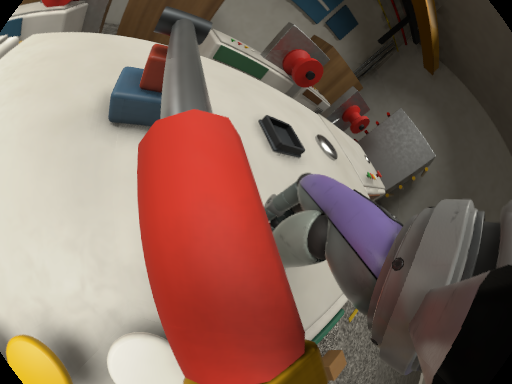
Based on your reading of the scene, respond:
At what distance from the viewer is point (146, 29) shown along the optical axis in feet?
4.960

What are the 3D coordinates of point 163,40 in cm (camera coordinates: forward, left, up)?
(180.4, 139.0, 227.7)

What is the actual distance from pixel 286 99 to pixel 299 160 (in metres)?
0.408

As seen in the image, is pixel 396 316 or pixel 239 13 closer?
pixel 396 316

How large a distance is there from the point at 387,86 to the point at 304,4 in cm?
380.0

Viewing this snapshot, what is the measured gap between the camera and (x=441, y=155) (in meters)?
3.102

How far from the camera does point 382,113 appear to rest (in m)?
4.419

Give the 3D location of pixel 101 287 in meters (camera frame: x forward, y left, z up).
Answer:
(0.100, 0.133, -0.082)

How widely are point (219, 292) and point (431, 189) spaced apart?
234.66 inches

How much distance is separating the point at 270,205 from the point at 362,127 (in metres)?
3.517

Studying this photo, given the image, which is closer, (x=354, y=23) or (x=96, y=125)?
(x=96, y=125)

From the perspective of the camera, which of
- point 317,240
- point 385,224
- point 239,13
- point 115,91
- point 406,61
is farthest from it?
point 406,61

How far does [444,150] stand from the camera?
3010 mm

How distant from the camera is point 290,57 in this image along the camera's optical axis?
189.8cm

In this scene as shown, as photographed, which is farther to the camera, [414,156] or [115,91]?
[414,156]

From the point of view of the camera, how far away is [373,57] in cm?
374.6

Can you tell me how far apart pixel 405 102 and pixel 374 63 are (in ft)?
5.462

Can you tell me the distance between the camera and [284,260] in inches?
3.75

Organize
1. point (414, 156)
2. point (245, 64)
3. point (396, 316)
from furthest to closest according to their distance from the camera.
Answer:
point (414, 156) → point (245, 64) → point (396, 316)

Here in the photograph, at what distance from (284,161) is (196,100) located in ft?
1.088

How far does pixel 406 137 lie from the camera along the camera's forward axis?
2760 mm

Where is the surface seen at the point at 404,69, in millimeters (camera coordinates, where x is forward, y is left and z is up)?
(3518, -4828, 3982)

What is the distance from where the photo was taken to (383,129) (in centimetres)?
314.5
